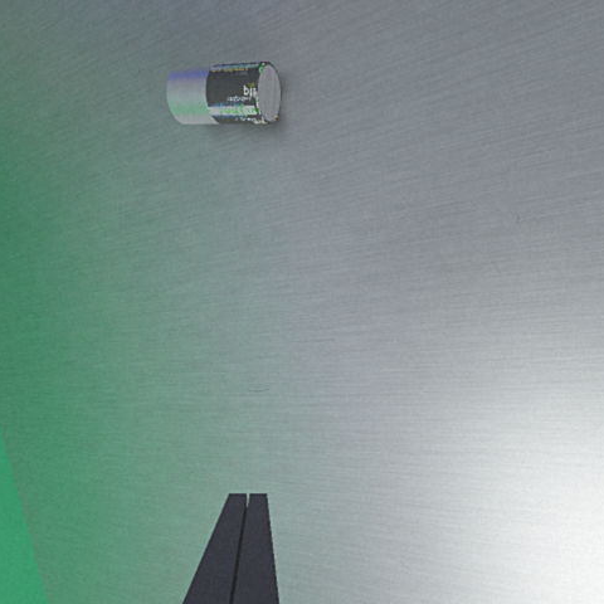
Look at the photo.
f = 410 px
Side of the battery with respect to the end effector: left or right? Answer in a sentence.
It's left for the battery.

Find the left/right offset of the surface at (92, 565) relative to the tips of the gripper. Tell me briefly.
Close to 14.8 centimetres to the left.

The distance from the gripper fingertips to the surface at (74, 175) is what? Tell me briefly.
Around 24.3 centimetres to the surface at (74, 175).

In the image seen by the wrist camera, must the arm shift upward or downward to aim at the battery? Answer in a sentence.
Nudge it up.

